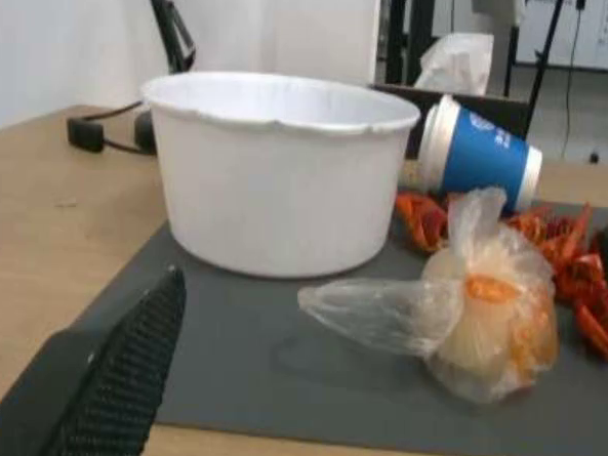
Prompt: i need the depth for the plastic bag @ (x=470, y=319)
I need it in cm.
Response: 26.0

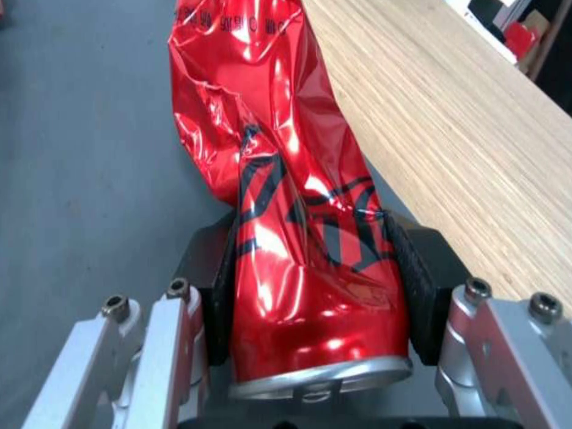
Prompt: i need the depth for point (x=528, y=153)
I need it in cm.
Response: 22.3

